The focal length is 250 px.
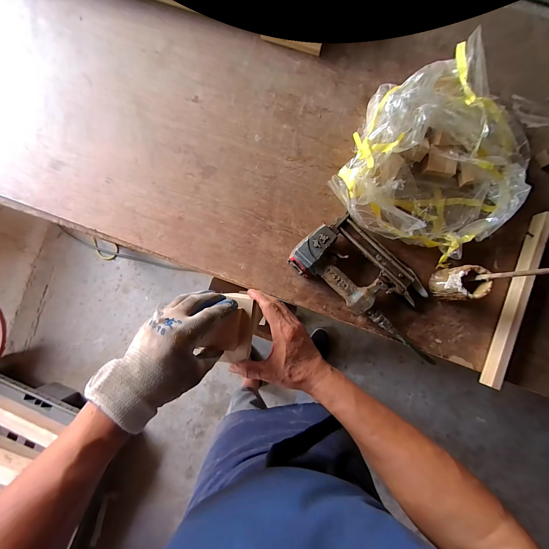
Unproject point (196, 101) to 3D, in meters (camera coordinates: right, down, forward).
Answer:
(-0.184, -0.407, 0.596)

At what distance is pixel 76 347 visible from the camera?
127.4 centimetres

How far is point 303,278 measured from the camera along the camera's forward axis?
0.556 meters

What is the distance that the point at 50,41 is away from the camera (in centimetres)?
61.7

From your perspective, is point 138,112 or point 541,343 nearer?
point 541,343

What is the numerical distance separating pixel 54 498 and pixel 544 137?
0.971 m

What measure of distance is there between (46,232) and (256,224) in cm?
136.2

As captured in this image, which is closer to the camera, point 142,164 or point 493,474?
point 142,164

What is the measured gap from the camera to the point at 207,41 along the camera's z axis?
600 mm

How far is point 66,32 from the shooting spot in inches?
24.26

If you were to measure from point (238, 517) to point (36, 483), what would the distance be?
0.597 ft

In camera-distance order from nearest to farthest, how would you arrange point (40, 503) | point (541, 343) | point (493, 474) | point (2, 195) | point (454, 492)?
1. point (40, 503)
2. point (454, 492)
3. point (541, 343)
4. point (2, 195)
5. point (493, 474)

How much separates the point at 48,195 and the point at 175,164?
29.4 centimetres

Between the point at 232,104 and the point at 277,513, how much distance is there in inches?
28.48

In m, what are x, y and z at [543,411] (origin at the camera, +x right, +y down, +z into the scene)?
(1.070, 0.546, 1.009)

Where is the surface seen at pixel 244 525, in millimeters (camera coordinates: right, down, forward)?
(-28, 233, 236)

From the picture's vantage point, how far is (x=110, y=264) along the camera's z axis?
1280 mm

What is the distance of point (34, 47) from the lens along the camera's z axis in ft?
2.029

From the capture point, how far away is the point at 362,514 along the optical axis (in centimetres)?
25.7

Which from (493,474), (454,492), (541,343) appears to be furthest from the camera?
(493,474)

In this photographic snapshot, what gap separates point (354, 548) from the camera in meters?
0.220

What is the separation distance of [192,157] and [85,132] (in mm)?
261
